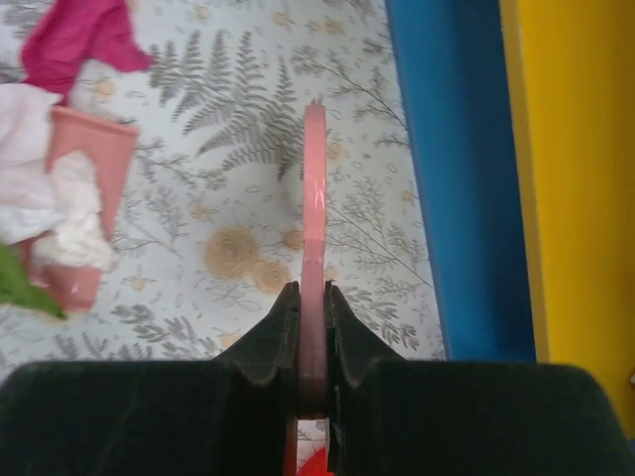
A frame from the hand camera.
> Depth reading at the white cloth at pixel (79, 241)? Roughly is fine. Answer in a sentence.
The white cloth at pixel (79, 241) appears at a camera distance of 295 mm.
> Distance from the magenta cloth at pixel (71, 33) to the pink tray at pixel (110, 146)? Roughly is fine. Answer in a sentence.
The vector from the pink tray at pixel (110, 146) to the magenta cloth at pixel (71, 33) has a length of 75 mm.
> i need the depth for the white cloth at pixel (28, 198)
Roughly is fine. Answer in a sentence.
Looking through the camera, the white cloth at pixel (28, 198) is about 270 mm away.
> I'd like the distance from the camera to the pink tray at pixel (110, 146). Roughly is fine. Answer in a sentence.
Seen from the camera, the pink tray at pixel (110, 146) lies at a depth of 288 mm.
